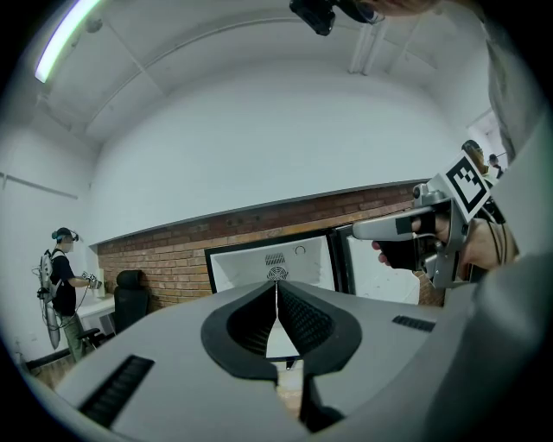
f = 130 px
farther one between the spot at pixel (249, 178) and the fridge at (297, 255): The spot at pixel (249, 178).
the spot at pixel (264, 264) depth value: 579 mm.
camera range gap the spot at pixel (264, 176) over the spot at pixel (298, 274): 163 mm.
